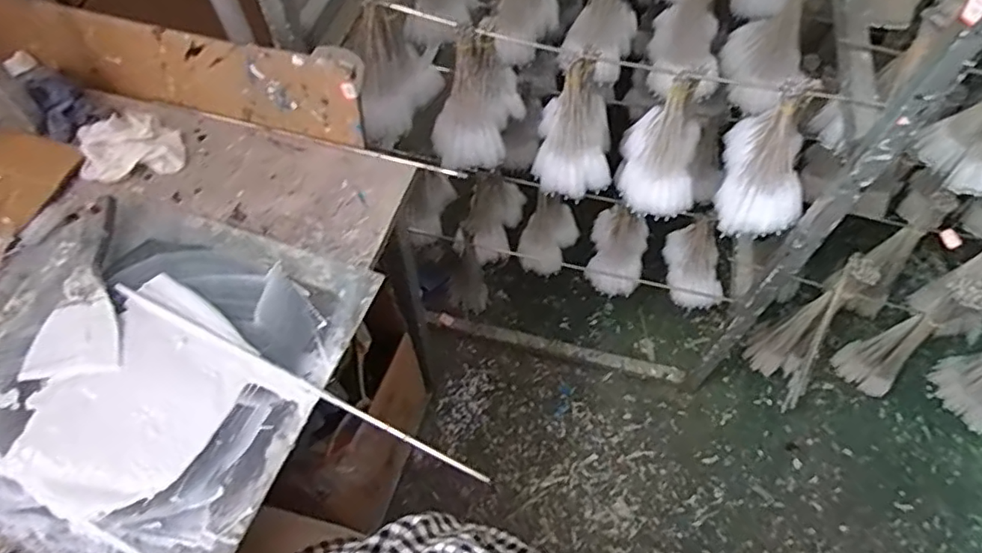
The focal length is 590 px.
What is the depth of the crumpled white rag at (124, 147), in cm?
73.9
